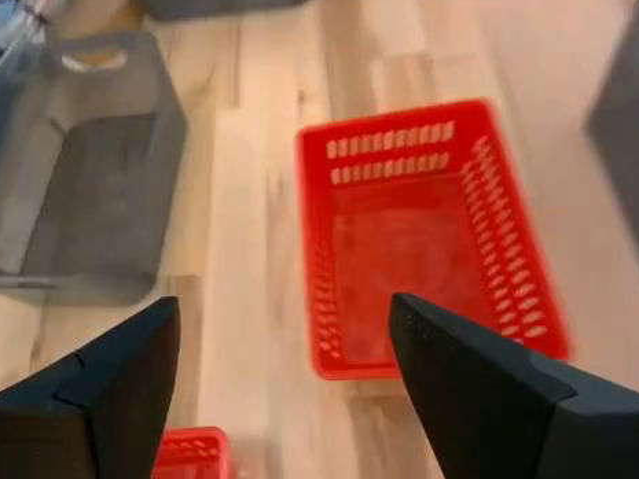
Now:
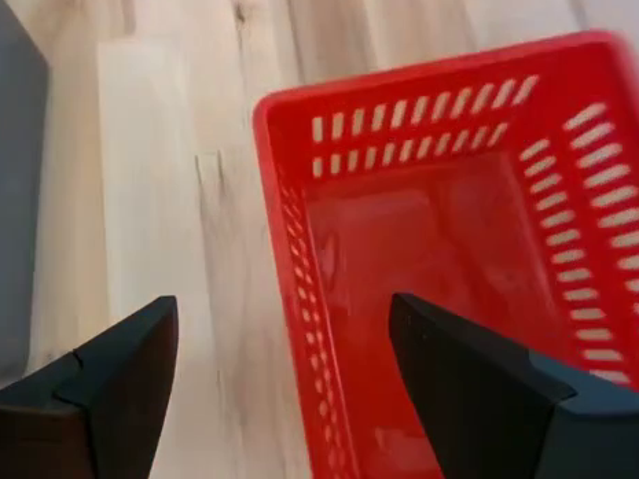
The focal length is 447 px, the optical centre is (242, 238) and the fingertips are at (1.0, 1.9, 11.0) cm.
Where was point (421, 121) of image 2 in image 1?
[393, 147]
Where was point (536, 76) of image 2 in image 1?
[453, 122]
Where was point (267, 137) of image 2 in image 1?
[301, 154]
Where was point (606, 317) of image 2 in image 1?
[506, 292]
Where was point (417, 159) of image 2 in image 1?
[396, 174]
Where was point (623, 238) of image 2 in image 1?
[508, 238]
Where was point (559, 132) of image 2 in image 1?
[473, 158]
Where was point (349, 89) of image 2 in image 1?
[348, 125]
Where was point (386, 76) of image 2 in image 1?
[368, 118]
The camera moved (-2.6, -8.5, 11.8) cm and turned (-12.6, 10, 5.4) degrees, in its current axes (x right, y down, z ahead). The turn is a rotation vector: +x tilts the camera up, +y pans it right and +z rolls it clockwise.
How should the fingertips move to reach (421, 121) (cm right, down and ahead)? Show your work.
Match in image 1: (393, 147)
Lens distortion: small
Corrected for the turn = (393, 147) rotated by (12.6, -10, -5.4) degrees = (304, 33)
Shift in x = 304 − 421 = -117 px
Pixels from centre = 304 − 242 = 62 px
Depth = (focal length × move right − pixels from centre × move ahead) ÷ shift = (447 × (-2.6) − 62 × 11.8) ÷ (-117) = (-1162.2 − 731.6) ÷ (-117) = -1893.8 ÷ (-117) = 16.2 cm
Right of the camera = (x − centre x) × depth ÷ focal length = (421 − 242) × 16.2 ÷ 447 = 6.5 cm
Down from the camera = (y − centre y) × depth ÷ focal length = (121 − 238) × 16.2 ÷ 447 = -4.2 cm
Offset = (right, down, depth) − fingertips = (6.5, -4.2, 16.2) − (1.0, 1.9, 11.0) = (5.5, -6.1, 5.2) cm
Between the fingers? no
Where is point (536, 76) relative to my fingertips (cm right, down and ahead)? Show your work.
Match in image 1: (453, 122)
Lens distortion: small
Corrected for the turn = (453, 122) rotated by (12.6, -10, -5.4) degrees = (361, 3)
Shift in x = 361 − 536 = -175 px
Pixels from centre = 361 − 242 = 119 px
Depth = (focal length × move right − pixels from centre × move ahead) ÷ shift = (447 × (-2.6) − 119 × 11.8) ÷ (-175) = (-1162.2 − 1404.2) ÷ (-175) = -2566.4 ÷ (-175) = 14.7 cm
Right of the camera ≈ 9.9 cm
Down from the camera ≈ -5.4 cm
Offset = (right, down, depth) − fingertips = (9.9, -5.4, 14.7) − (1.0, 1.9, 11.0) = (8.9, -7.3, 3.7) cm
Between the fingers? no
